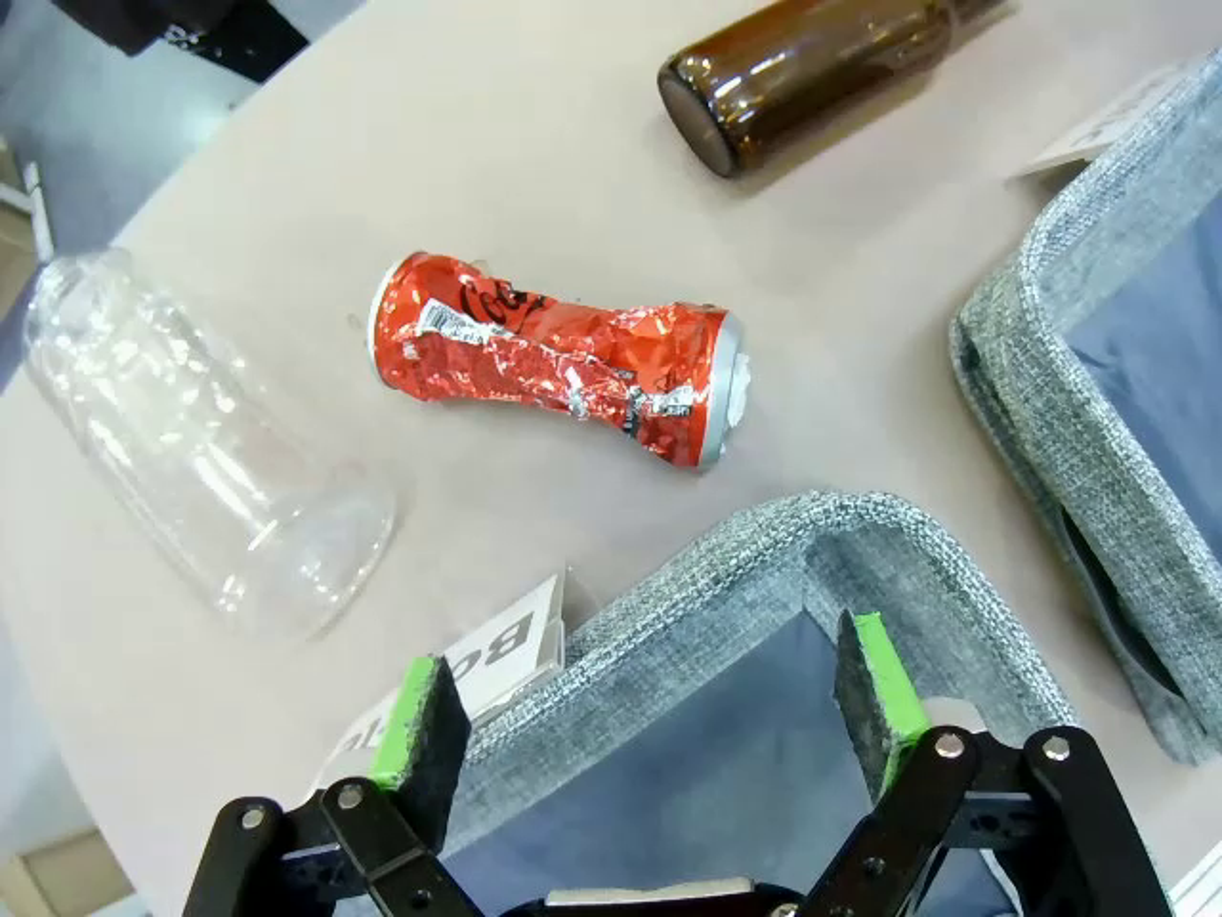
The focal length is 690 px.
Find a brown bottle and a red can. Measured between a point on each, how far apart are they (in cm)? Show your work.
Brown bottle: pixel (791, 65), depth: about 21.1 cm
Red can: pixel (659, 373), depth: about 20.5 cm
Difference in the image plane: about 12.4 cm
Depth difference = 21.1 - 20.5 = 0.6 cm
Straight-line distance = sqrt(difference in the image plane^2 + depth difference^2) = sqrt(12.4^2 + 0.6^2) = 12.4 cm
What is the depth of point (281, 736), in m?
0.268
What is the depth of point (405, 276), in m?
0.221
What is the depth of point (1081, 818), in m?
0.069
